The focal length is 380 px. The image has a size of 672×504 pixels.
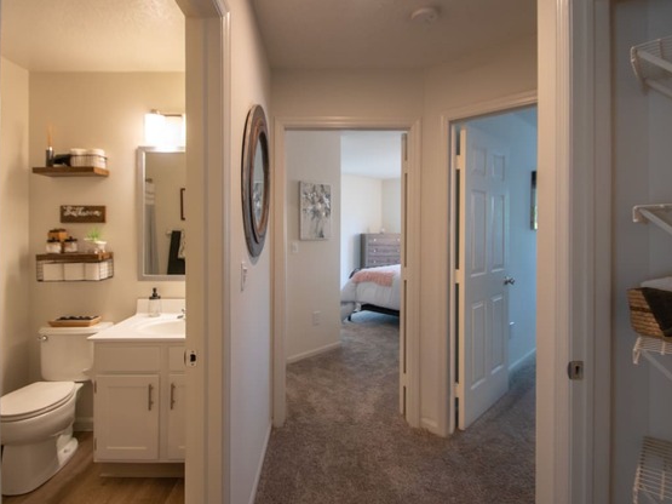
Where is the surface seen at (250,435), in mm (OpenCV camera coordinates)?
(-398, 856, 1778)

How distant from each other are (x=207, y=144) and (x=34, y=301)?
2.06 meters

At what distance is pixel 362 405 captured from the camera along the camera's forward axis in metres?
2.84

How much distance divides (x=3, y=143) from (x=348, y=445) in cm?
272

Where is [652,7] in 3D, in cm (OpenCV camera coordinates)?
(98, -75, 112)

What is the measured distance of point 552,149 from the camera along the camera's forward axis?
3.60 feet

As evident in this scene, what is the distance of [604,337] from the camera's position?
44.2 inches

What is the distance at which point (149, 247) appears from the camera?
2.51 metres

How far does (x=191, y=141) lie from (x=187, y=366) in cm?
74

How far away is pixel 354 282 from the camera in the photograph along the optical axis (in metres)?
5.54

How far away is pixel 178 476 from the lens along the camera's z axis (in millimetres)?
2071

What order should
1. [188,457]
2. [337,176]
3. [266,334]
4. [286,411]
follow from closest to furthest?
[188,457] < [266,334] < [286,411] < [337,176]

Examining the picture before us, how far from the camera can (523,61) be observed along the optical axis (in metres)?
2.04

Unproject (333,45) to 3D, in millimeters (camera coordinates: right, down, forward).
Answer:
(-11, -1194, 2185)

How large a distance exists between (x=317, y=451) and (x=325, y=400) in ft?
2.25

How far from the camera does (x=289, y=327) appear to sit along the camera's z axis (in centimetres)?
382

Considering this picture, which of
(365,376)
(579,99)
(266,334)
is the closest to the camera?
(579,99)

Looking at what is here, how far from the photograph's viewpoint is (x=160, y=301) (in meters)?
2.46

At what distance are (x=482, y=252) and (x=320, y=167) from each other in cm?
215

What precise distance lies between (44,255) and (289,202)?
205 cm

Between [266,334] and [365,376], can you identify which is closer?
[266,334]

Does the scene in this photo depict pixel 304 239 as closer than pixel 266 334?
No

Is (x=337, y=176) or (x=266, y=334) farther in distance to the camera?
(x=337, y=176)
